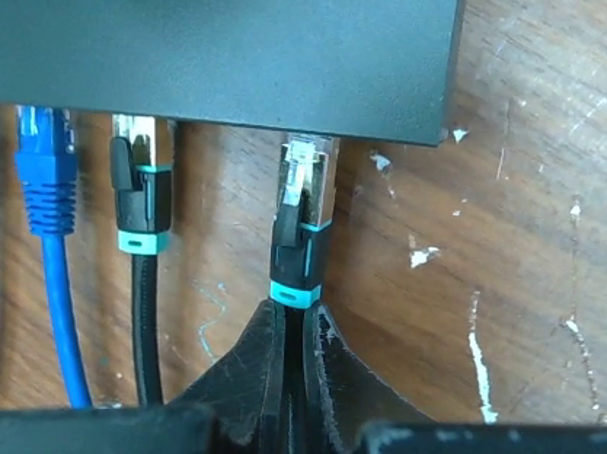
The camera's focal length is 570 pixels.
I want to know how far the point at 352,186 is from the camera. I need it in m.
Approx. 0.146 meters
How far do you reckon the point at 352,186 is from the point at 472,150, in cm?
Approx. 3.0 centimeters
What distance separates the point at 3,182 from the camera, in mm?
Approx. 172 millimeters
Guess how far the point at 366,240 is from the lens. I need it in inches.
Approx. 5.8 inches
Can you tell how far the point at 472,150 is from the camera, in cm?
Approx. 13.7 centimeters
